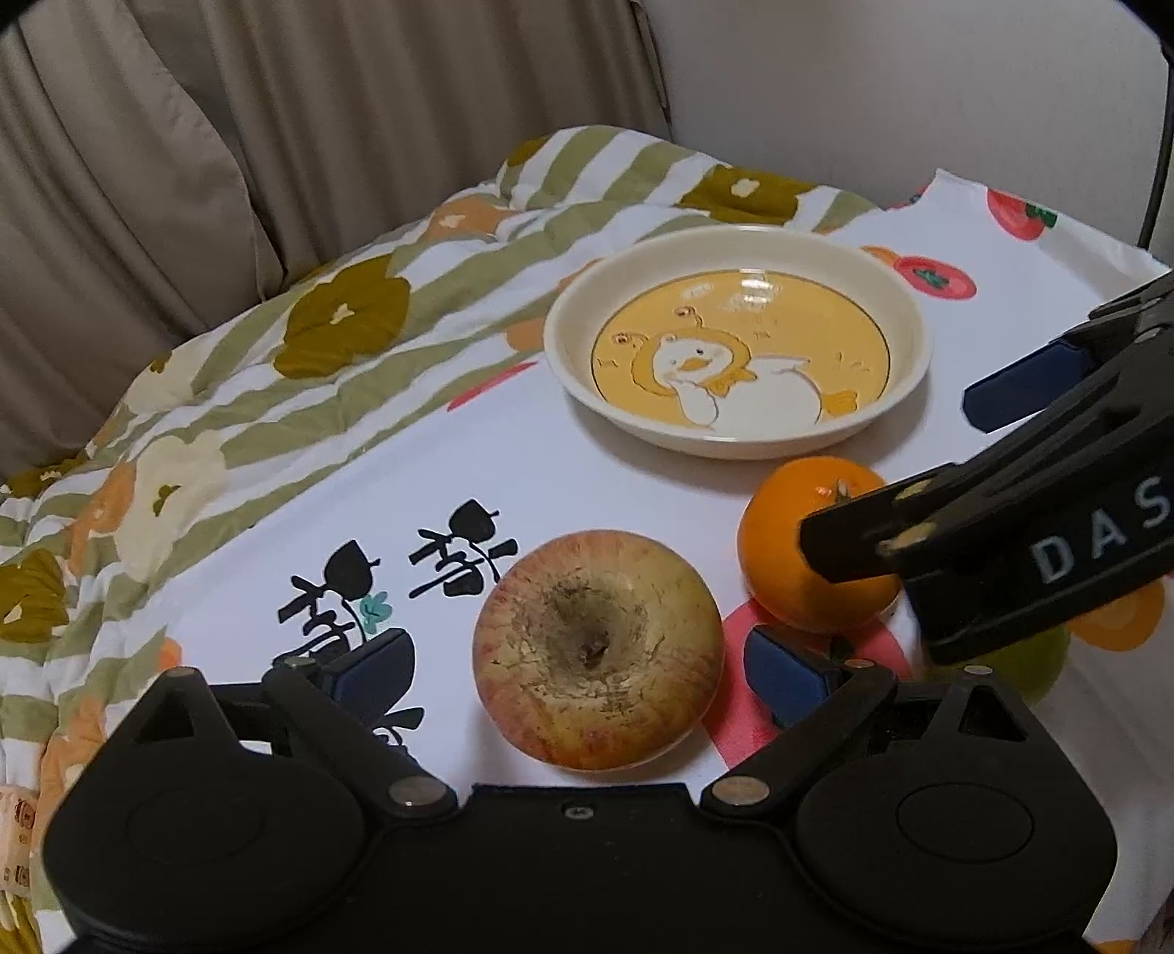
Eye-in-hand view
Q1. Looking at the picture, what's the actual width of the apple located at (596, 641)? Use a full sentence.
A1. To grasp the apple located at (596, 641), the gripper must open about 6.8 cm.

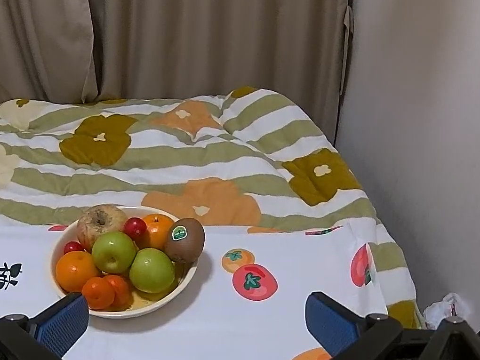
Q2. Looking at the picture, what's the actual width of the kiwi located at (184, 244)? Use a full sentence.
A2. To grasp the kiwi located at (184, 244), the gripper must open about 4.4 cm.

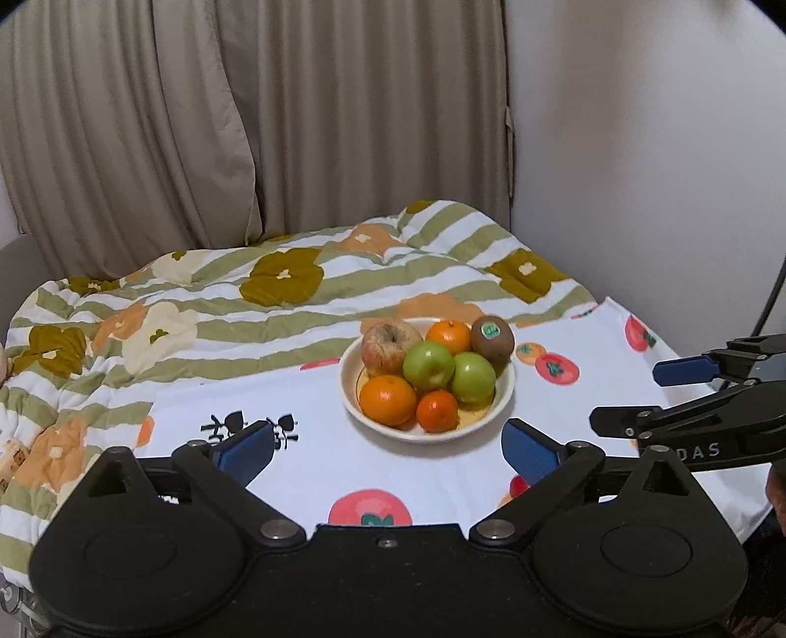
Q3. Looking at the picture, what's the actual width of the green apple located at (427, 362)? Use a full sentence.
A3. To grasp the green apple located at (427, 362), the gripper must open about 5.1 cm.

